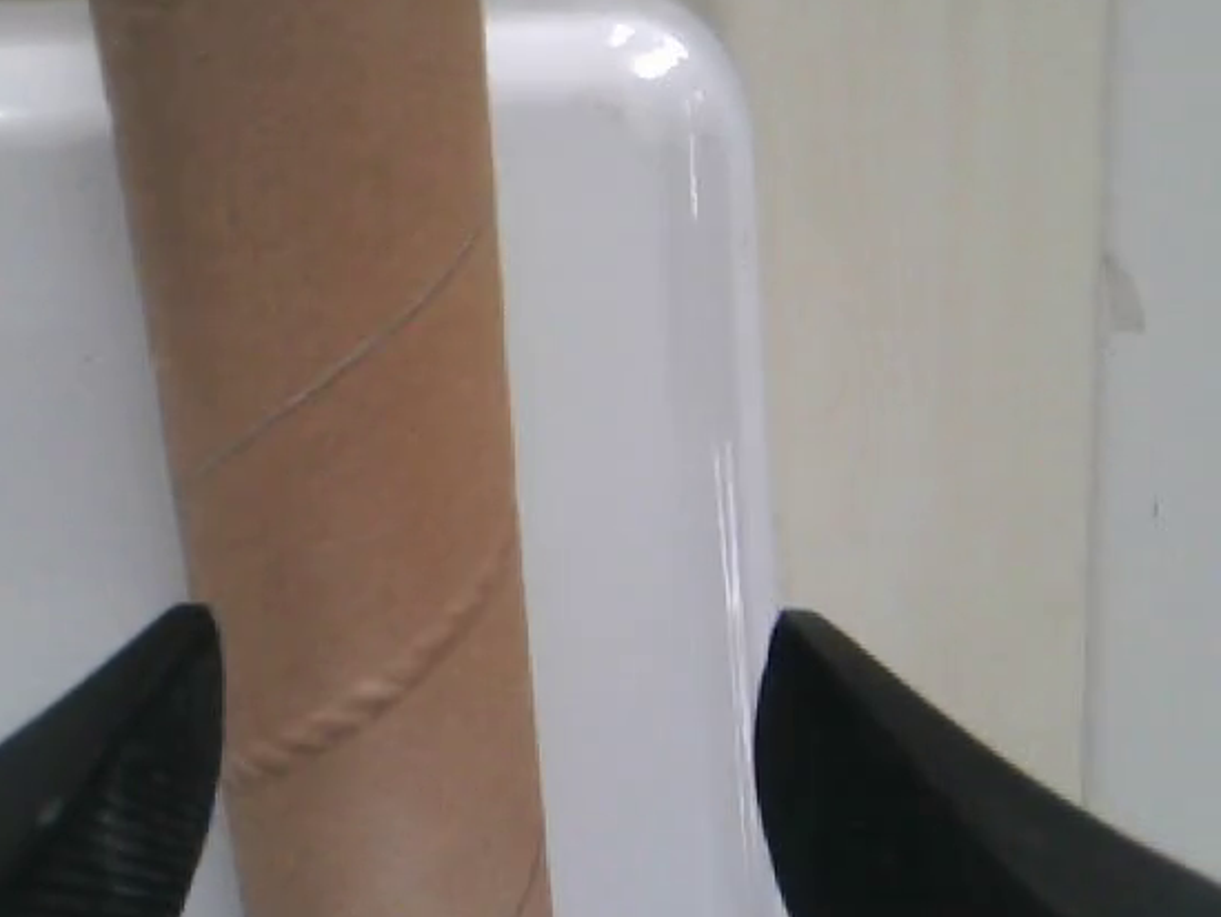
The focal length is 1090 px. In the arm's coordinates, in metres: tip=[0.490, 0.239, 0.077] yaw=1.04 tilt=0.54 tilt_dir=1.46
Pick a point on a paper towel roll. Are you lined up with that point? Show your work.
Paper towel roll: pixel (296, 76)
Where the gripper would land: (403, 613)
Gap right in the picture ≈ -0.015 m
Gap up in the picture ≈ 0.065 m
Picture right, in the arm's axes = (cos(yaw), sin(yaw)) = (cos(1.04), sin(1.04)) = (0.506, 0.862)
Picture up, in the arm's axes = (-sin(yaw), cos(yaw)) = (-0.862, 0.506)
Move = gap right · picture right + gap up · picture up = -0.015 · (0.506, 0.862) + 0.065 · (-0.862, 0.506) = (-0.064, 0.020) m
Target = tip + move = (0.490, 0.239) + (-0.064, 0.020) = (0.426, 0.259) m
Length of the move = √((-0.064)² + 0.020²) = 0.067 m
Lined up (within 0.02 m)? 0.067 ≥ 0.02, so no
